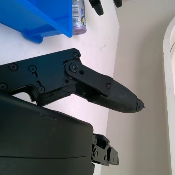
Tell me how far it is between the surface at (81,101) and the surface at (88,56).
15.7 centimetres
does the surface at (81,101) sit closer to the lens than the surface at (11,30) does
Return a boolean.
false
how far away is the surface at (11,33) from the camera in this shot
23.5 centimetres
How far is the surface at (33,30) from where the picture was taken?
23.9 centimetres
Depth order question: does the surface at (64,10) come after the surface at (88,56) going away from the camera? Return a boolean.
false
the depth at the surface at (59,39)?
34.6 centimetres
Estimate how far the surface at (64,10) lies from the surface at (33,30) in the physical scene.
6.7 centimetres
